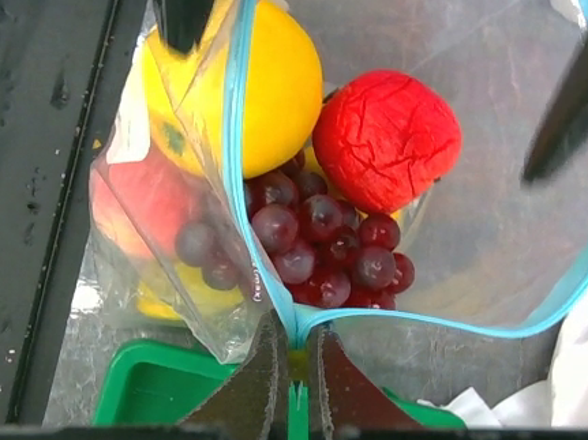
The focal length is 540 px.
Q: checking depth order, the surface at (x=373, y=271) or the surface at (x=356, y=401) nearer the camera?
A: The surface at (x=356, y=401)
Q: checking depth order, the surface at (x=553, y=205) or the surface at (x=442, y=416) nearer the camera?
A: The surface at (x=442, y=416)
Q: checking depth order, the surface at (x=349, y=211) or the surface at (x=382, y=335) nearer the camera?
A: The surface at (x=349, y=211)
